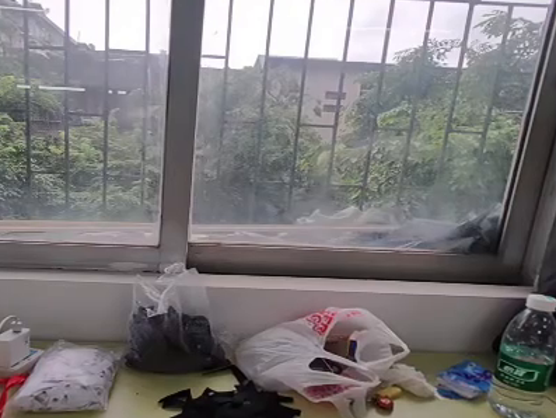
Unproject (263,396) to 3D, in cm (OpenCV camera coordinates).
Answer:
(-2.3, 35.2, 62.2)

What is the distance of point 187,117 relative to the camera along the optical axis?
0.735 m

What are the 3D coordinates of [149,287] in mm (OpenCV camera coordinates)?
(-195, 157, 638)

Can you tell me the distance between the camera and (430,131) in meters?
2.531

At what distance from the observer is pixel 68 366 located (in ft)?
1.924

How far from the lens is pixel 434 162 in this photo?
7.242 feet

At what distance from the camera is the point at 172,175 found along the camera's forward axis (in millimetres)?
751

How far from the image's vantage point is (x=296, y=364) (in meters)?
0.614

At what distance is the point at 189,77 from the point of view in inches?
28.16

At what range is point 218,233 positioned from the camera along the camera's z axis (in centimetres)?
113.5

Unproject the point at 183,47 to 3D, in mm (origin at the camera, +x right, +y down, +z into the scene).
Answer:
(-157, -347, 701)

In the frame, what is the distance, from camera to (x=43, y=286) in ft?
3.417

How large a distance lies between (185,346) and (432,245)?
592 millimetres
